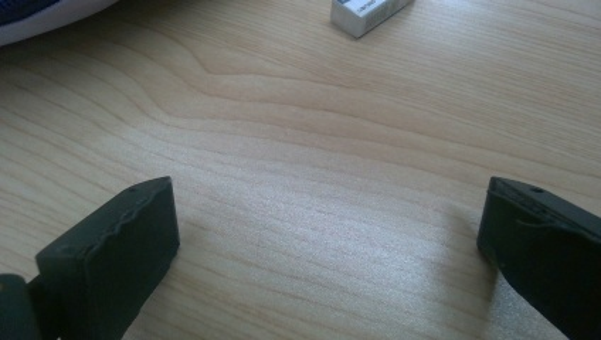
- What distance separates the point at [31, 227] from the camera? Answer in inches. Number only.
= 3.9
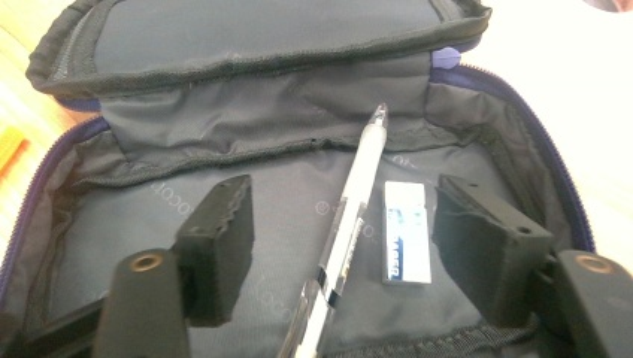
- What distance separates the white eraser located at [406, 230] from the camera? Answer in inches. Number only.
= 5.3
